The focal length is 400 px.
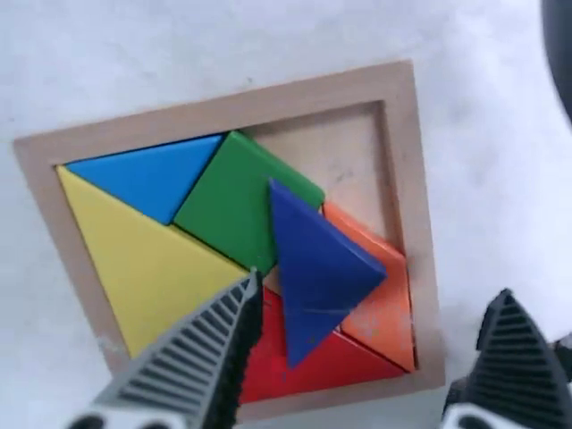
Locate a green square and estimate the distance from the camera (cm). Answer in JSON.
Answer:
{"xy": [227, 206], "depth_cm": 12.8}

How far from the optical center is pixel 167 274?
5.30 inches

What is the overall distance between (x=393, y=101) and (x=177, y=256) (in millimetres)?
84

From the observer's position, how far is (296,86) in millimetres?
119

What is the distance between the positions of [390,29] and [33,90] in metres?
0.11

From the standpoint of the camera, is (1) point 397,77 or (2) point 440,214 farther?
(2) point 440,214

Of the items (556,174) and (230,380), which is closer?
(230,380)

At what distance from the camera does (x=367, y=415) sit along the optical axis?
16.5 centimetres

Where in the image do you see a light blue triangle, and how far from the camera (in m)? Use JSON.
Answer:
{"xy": [147, 175], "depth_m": 0.125}

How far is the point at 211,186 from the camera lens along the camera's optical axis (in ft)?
0.41

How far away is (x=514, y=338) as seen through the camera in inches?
3.79

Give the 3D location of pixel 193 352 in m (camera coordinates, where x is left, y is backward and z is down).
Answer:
(0.021, -0.093, 0.032)

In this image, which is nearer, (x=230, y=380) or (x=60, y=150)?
(x=230, y=380)

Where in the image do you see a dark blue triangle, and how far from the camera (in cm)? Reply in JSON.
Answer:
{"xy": [313, 268], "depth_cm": 13.0}

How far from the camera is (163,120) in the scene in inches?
4.74

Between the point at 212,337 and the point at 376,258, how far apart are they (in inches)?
2.43

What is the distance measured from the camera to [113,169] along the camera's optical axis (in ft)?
0.41

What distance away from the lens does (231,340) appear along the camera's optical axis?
9.8 cm

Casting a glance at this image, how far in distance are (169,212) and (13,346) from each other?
84 mm

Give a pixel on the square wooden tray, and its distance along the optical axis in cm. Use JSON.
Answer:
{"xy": [225, 101], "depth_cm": 12.0}

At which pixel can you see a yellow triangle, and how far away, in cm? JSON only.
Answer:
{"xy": [142, 268], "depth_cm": 13.4}

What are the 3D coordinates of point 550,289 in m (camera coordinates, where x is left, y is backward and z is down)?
(-0.098, -0.150, 0.027)
